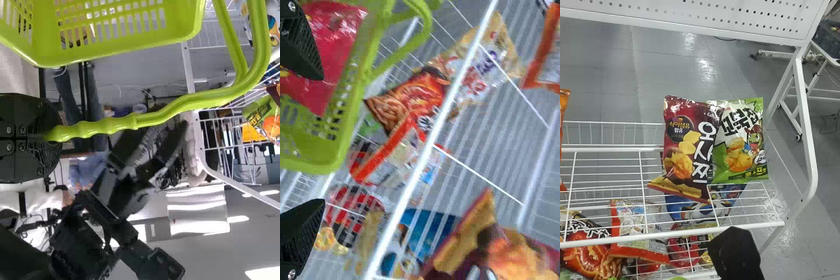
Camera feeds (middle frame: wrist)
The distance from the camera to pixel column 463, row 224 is 32cm.
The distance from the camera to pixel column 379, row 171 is 49cm.
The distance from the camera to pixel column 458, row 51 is 54cm.
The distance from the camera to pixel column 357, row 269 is 47cm.
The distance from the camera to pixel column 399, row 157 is 49cm.
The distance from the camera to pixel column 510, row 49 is 54cm.
